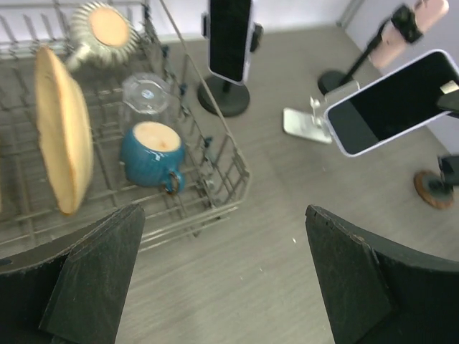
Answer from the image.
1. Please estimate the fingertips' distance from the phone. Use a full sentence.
From the end effector fingertips to the phone it is 30.0 centimetres.
